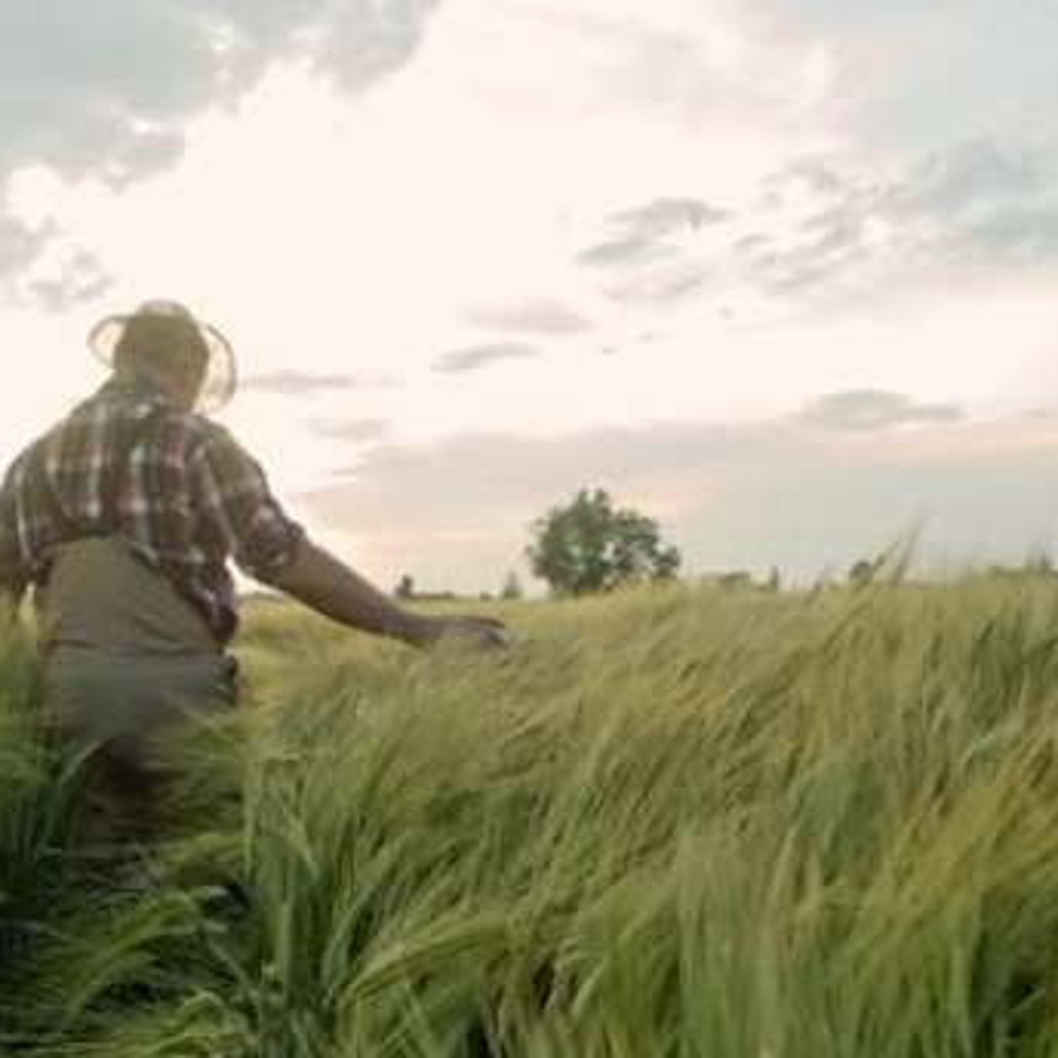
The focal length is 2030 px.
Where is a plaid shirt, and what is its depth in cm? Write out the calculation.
Location: (139, 499)
Edges: (1, 484), (299, 527)
Apparent span = √((299 − 1)² + (527 − 484)²) = 301 px
Real span ≈ 68.5 cm
Depth = focal length × real span / apparent span = 2030 × 68.5 / 301 = 462.0 cm
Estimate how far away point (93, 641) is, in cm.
447.8
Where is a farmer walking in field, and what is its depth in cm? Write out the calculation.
Location: (158, 555)
Edges: (146, 831), (152, 302)
Apparent span = √((152 − 146)² + (831 − 302)²) = 529 px
Real span ≈ 119.4 cm
Depth = focal length × real span / apparent span = 2030 × 119.4 / 529 = 458.2 cm
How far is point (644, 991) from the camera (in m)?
2.177
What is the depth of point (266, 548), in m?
4.692
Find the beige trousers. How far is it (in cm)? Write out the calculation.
Location: (124, 681)
Edges: (112, 539), (133, 847)
Apparent span = √((133 − 112)² + (847 − 539)²) = 309 px
Real span ≈ 67.8 cm
Depth = focal length × real span / apparent span = 2030 × 67.8 / 309 = 445.4 cm
